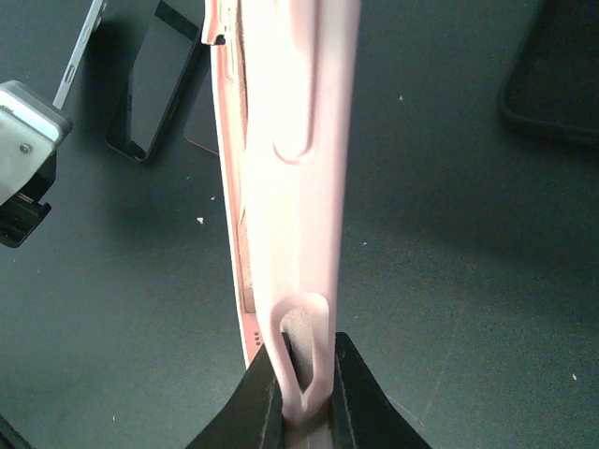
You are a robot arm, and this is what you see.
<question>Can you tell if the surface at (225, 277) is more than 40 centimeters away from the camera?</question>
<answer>Nope</answer>
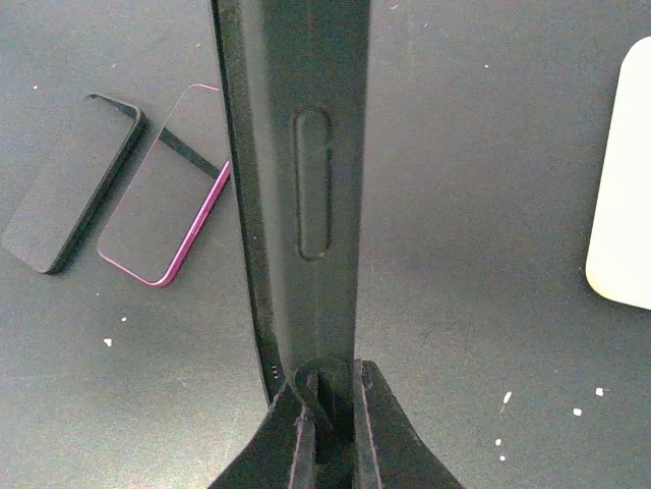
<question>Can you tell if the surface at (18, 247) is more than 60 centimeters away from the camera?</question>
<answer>Nope</answer>
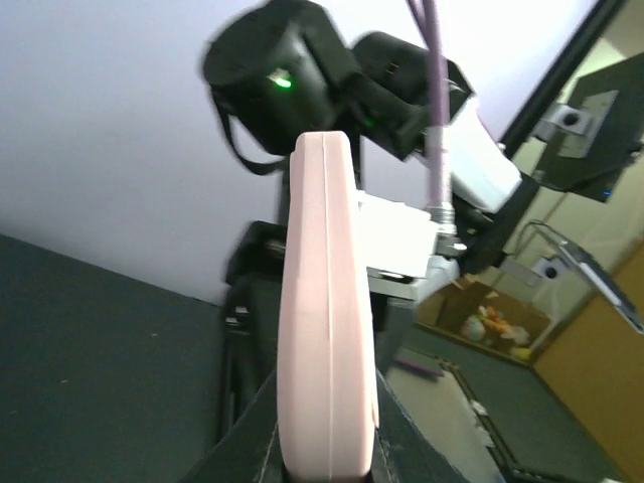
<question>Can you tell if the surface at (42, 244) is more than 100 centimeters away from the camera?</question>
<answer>Nope</answer>
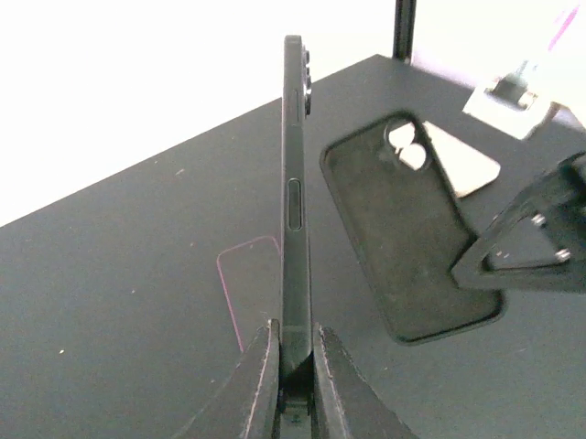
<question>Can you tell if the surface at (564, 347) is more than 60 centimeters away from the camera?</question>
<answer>Nope</answer>
